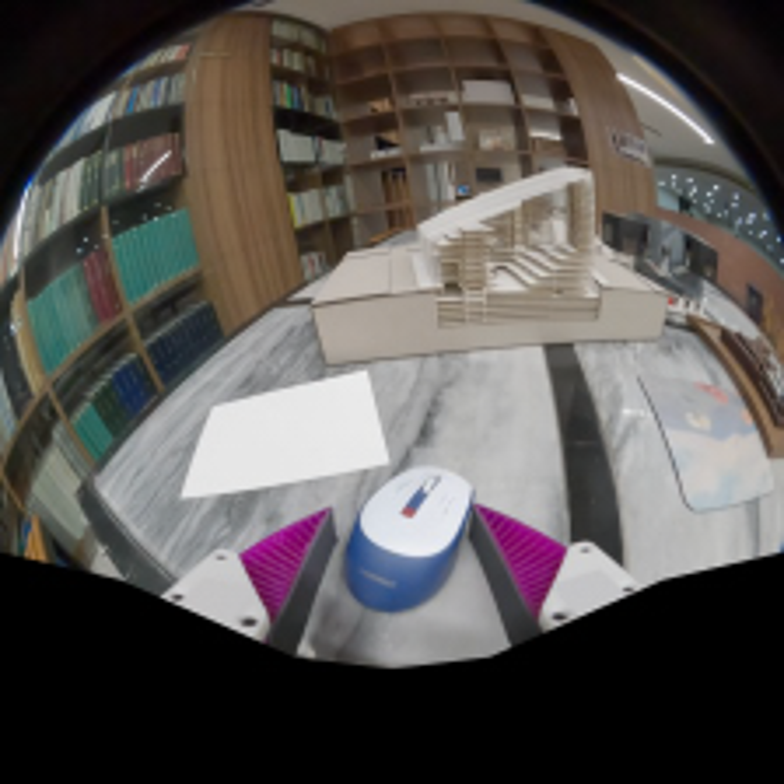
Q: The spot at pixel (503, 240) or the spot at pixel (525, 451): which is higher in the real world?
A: spot at pixel (503, 240)
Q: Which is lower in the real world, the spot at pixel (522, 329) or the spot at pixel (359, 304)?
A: spot at pixel (522, 329)
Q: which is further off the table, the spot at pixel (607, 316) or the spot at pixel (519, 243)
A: spot at pixel (519, 243)
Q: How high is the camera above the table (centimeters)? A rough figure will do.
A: 19
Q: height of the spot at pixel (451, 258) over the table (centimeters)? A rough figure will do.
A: 12
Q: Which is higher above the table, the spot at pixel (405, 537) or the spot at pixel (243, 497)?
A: spot at pixel (405, 537)
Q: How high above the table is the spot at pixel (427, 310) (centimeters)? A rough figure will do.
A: 6
